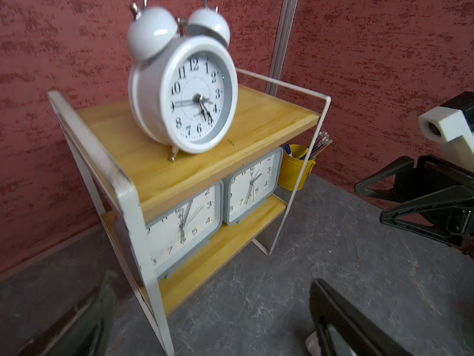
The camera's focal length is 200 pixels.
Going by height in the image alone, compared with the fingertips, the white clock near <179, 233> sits higher.
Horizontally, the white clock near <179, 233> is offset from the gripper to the left.
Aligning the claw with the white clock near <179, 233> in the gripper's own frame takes 4 centimetres to the left and 10 centimetres down.
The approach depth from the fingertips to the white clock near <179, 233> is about 15 centimetres.
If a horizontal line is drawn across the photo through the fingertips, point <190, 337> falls below it.
